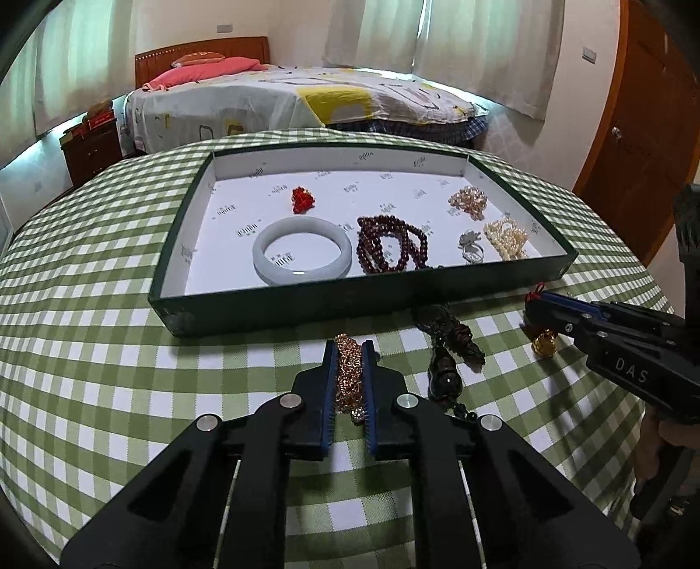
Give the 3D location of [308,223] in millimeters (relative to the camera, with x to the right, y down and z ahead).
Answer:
(-33, -46, 206)

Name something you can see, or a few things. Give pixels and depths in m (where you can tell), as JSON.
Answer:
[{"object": "red charm", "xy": [302, 199], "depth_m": 0.226}, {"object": "wooden door", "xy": [647, 131]}, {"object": "bed", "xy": [306, 101], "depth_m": 0.433}, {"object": "dark green tray", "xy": [306, 301], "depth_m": 0.134}, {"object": "ring", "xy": [470, 247]}, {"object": "jade bangle", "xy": [302, 249]}]

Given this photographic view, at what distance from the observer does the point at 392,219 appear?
21.5 centimetres

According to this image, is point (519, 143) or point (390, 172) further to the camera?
point (519, 143)

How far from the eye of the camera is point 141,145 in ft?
3.744

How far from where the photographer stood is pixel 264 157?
26.4 centimetres

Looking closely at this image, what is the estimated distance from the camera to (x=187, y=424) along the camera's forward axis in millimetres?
101

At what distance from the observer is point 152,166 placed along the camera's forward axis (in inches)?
11.58

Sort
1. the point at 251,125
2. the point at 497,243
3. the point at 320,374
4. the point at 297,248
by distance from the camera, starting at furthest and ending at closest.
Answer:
the point at 251,125 > the point at 497,243 > the point at 297,248 > the point at 320,374

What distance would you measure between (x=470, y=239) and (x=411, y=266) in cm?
6.7

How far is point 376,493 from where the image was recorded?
0.303ft

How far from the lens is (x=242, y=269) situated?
17.4cm

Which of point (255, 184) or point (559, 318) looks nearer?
point (559, 318)

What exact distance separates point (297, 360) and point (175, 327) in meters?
0.071

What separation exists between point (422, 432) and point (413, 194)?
0.258 metres

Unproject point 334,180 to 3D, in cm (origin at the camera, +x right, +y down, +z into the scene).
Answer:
(-1.7, -11.0, 27.7)

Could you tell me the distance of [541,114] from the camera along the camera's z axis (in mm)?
1053

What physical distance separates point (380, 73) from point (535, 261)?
6.382 ft
